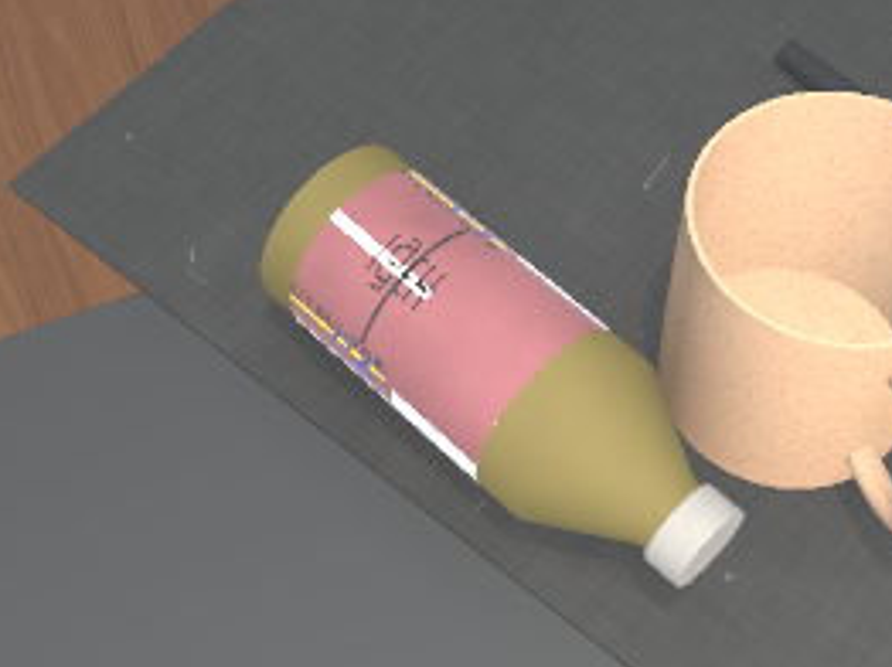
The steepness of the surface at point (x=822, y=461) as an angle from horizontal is 88°.
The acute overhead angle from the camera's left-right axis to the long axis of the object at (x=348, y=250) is 46°.
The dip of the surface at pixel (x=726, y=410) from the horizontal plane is 88°.
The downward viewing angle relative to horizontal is 59°.
